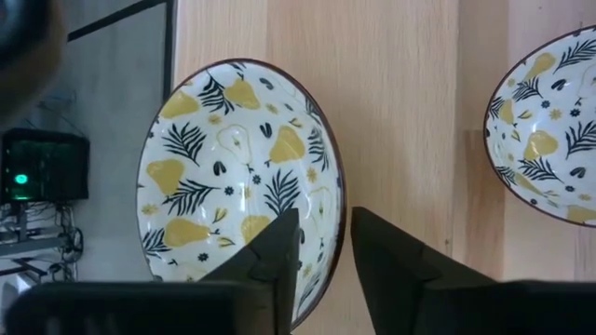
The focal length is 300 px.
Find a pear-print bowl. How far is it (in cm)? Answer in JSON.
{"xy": [541, 111], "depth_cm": 22.4}
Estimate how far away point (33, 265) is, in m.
2.498
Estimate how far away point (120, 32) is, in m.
2.213
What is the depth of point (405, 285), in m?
0.065
